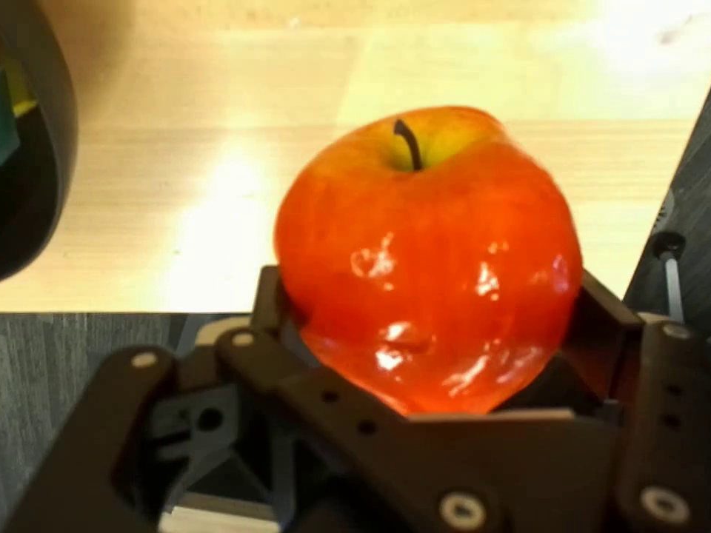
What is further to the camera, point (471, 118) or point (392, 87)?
point (392, 87)

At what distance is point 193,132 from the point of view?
0.274 m

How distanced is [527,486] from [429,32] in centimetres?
21.1

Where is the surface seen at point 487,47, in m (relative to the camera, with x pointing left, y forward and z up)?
(-0.059, 0.244, 0.097)

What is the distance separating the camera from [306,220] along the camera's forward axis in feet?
0.448

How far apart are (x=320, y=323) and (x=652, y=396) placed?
7.2 cm

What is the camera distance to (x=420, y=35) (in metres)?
0.242

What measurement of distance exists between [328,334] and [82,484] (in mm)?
68

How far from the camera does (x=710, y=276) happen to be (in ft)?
3.831

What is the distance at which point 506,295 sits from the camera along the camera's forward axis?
0.409 ft

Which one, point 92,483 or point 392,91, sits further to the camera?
point 392,91

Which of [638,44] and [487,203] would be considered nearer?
[487,203]

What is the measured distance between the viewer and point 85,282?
340 mm

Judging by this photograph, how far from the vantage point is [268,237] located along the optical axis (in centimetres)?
31.0

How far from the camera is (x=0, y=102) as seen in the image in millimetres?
217

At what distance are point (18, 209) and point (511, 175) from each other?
23.4 cm

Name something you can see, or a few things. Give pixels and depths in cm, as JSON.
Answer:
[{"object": "dark stem", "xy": [413, 148], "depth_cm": 15.0}, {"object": "apple", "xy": [426, 275], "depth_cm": 12.2}]

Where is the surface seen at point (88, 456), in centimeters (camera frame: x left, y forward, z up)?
(4.1, 8.2, -2.9)
